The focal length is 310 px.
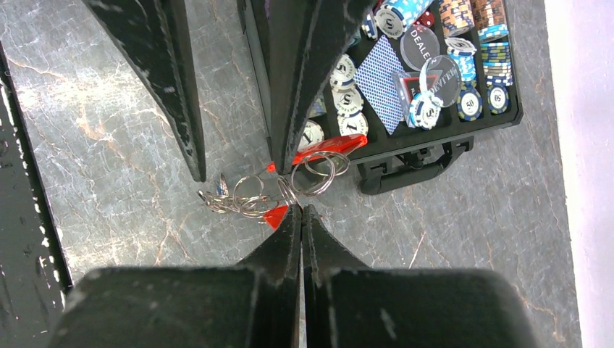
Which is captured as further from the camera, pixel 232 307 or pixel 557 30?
pixel 557 30

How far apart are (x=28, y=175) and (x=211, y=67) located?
0.655 feet

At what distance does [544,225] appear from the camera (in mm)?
508

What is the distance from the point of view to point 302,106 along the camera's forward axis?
10.7 cm

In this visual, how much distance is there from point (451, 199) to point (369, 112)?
0.202 metres

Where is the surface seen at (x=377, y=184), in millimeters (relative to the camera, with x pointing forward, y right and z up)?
(372, 86, -11)

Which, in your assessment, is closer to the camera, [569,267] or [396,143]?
[396,143]

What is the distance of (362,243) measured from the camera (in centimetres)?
40.1

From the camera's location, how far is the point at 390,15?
0.320 m

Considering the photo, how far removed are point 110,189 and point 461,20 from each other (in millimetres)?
419

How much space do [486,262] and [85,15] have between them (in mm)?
589

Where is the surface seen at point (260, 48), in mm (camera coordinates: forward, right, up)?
(301, -44, 121)

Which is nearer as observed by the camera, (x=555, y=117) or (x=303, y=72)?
(x=303, y=72)

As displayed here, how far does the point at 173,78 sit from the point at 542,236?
0.612 m

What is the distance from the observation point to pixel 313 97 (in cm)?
10.5

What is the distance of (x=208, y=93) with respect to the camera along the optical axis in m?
0.335

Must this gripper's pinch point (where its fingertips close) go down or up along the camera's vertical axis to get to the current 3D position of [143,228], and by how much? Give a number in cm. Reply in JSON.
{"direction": "down", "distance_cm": 3.7}

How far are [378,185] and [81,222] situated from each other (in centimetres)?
31.5

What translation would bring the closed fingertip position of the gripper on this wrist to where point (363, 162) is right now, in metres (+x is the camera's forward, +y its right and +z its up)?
(0.181, 0.063, 0.030)

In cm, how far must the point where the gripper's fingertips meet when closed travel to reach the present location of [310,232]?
4.3

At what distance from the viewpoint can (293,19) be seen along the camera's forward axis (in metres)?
0.091

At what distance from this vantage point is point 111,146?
1.009 feet

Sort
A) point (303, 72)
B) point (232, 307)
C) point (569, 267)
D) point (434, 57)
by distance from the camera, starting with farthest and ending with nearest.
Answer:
point (569, 267), point (434, 57), point (303, 72), point (232, 307)

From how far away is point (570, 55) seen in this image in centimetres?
49.5

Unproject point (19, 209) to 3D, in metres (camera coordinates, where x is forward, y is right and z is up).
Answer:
(0.286, -0.263, -0.031)

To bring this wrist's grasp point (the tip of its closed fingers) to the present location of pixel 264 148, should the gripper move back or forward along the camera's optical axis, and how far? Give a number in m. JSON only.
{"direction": "forward", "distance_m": 0.207}

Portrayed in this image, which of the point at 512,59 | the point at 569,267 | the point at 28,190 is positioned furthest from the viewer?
the point at 569,267
